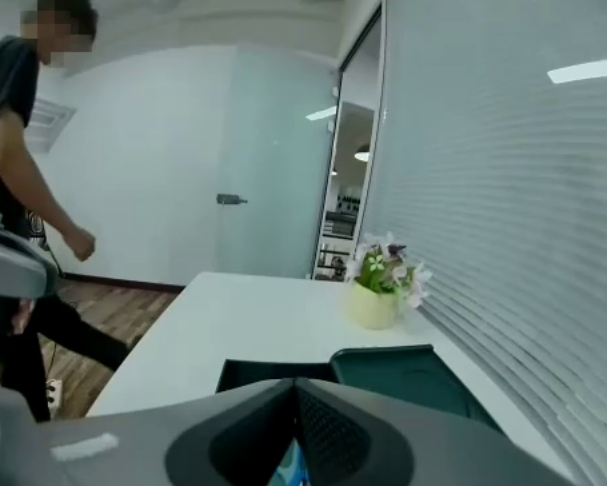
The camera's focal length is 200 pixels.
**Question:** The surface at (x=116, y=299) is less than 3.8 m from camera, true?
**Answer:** yes

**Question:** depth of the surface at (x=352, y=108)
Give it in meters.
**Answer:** Its depth is about 2.094 m.

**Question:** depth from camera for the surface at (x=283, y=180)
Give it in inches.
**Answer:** The surface at (x=283, y=180) sits about 68.8 in away.

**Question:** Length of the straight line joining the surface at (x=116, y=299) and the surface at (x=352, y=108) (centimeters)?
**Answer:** Best guess: 322.3 cm.

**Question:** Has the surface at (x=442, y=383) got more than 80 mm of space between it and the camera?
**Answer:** yes

